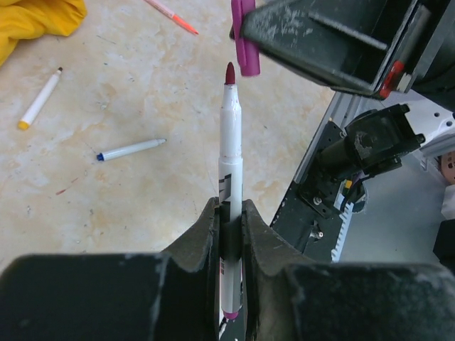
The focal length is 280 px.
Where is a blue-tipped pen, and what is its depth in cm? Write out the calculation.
Position in the image: (131, 149)
Edge pixels: (96, 158), (165, 139)
Size in the image = sqrt((165 - 96)^2 + (158 - 139)^2) = 72 px
Actual size: about 8.5 cm
Depth = focal length * actual size / size in the image = 280 * 8.5 / 72 = 33.1 cm
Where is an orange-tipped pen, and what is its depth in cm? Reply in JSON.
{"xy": [170, 15], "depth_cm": 42.8}
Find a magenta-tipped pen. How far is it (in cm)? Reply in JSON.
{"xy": [230, 142], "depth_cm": 10.2}
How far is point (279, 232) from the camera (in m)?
0.395
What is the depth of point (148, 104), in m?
0.361
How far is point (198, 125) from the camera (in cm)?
39.0
